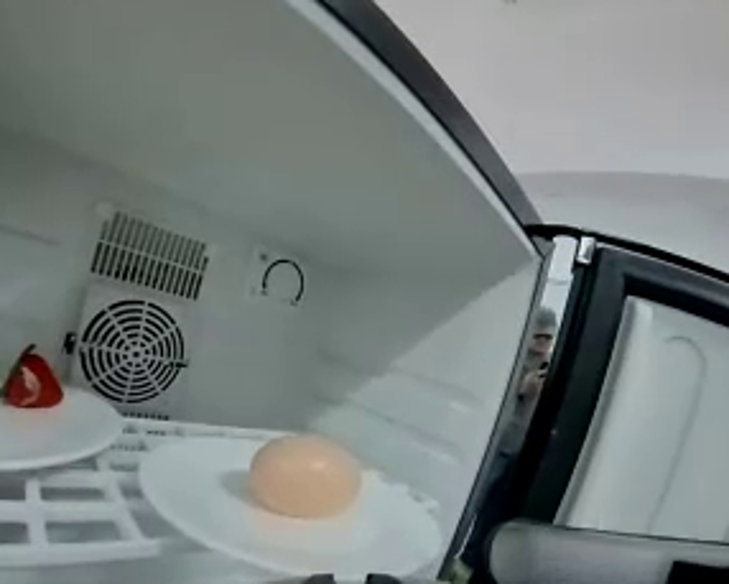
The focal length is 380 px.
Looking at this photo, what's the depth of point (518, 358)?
That's 25.9 cm.

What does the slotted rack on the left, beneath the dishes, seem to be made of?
It seems to be made of white plastic or coated wire.

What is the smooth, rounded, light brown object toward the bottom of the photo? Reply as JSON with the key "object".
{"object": "egg"}

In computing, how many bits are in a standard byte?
Eight bits

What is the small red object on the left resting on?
A white plate

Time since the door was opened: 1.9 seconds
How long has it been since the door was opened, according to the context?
1.9 seconds

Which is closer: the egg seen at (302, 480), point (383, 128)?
The egg seen at (302, 480), it seems.

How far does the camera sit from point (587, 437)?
That's 21.3 cm.

